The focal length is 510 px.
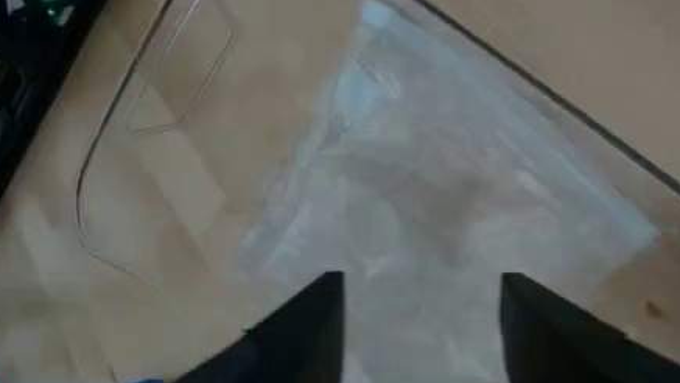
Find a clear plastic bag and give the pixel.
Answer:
[441, 235]

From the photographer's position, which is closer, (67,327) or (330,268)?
(330,268)

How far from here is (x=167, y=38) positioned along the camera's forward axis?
0.373 meters

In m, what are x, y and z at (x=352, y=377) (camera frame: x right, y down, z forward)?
(0.007, 0.098, 0.264)

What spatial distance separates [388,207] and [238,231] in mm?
107

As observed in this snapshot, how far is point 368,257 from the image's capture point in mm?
264

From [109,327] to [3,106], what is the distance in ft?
0.794

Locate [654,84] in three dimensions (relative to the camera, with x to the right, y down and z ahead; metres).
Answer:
(0.127, -0.043, 0.196)

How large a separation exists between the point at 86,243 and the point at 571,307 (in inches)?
16.07

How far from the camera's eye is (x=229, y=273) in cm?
32.1

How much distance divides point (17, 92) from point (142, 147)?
169 mm

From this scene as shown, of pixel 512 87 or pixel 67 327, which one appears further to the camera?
pixel 67 327

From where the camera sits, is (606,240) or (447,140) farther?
(447,140)

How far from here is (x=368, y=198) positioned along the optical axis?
0.267 meters

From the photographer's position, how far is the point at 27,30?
41.4 centimetres

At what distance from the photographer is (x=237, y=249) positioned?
0.318m

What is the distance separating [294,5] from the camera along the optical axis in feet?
1.009

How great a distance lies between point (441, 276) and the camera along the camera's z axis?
0.790 ft
